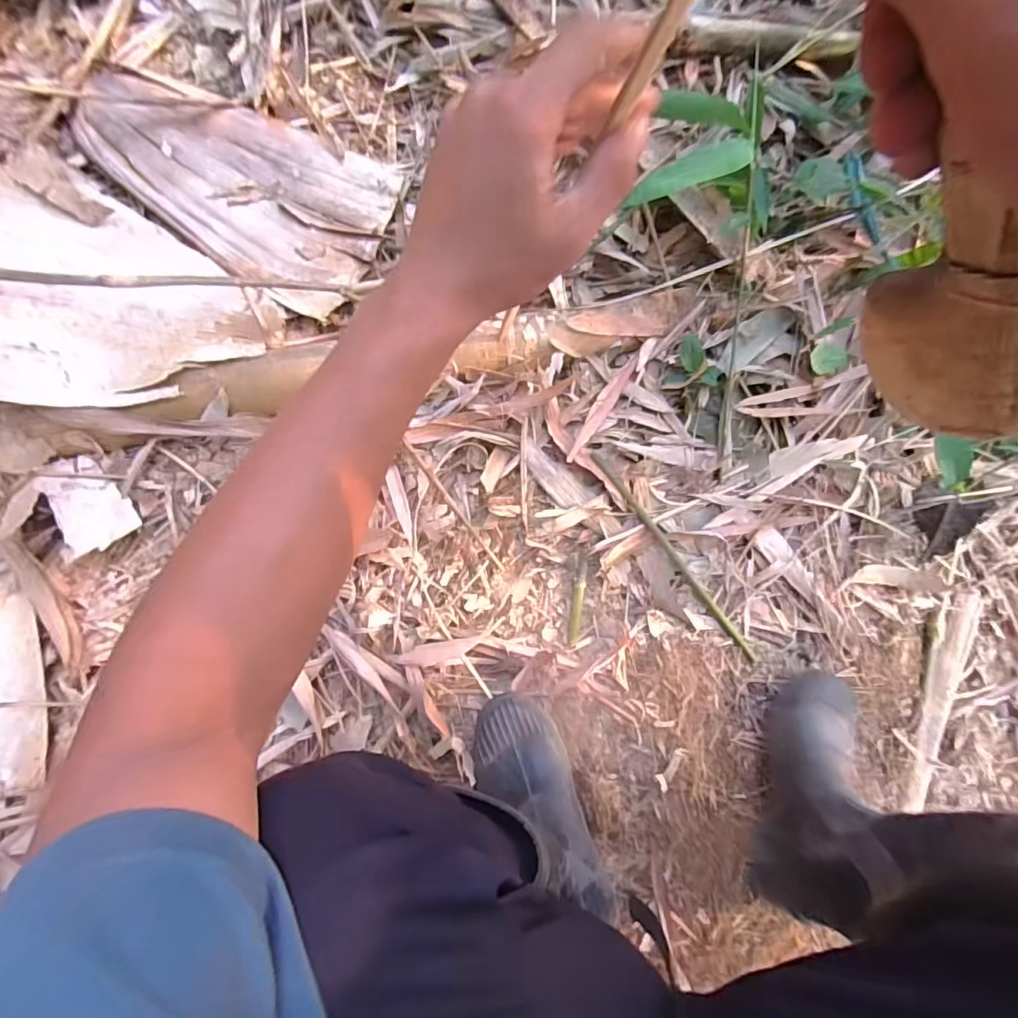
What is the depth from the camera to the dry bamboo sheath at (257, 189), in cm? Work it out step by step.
Opposite edges: (71, 115), (378, 245)
Physical size across the line of sight: about 40.7 cm
Size in pixels = sqrt((378 - 71)^2 + (245 - 115)^2) = 333 px
Focal length: about 530 px
Depth = focal length * physical size / size in pixels = 530 * 40.7 / 333 = 64.8 cm
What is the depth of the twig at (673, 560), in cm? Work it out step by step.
Opposite edges: (593, 451), (754, 662)
Physical size across the line of sight: about 32.4 cm
Size in pixels = sqrt((754 - 593)^2 + (662 - 451)^2) = 265 px
Depth = focal length * physical size / size in pixels = 530 * 32.4 / 265 = 64.8 cm
